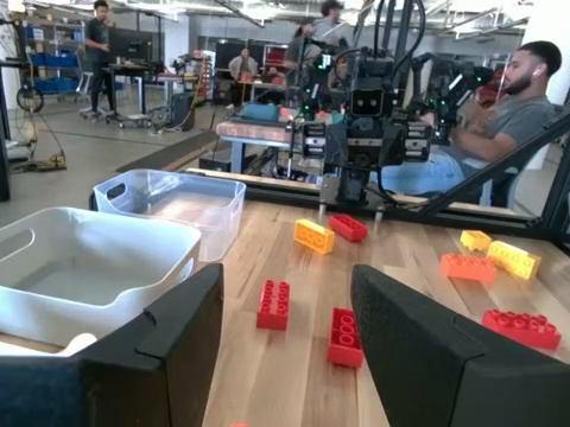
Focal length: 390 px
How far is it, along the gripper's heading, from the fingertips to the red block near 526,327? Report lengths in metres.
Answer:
Estimated 0.239 m.
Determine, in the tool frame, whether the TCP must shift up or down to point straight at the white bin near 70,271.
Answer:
Shift down.
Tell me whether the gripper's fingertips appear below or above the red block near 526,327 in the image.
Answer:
The gripper's fingertips appear above the red block near 526,327 in the image.
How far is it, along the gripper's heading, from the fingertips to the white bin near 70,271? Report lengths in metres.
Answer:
Estimated 0.314 m.
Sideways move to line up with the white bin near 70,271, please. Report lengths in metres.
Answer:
From here, 0.239 m to the left.
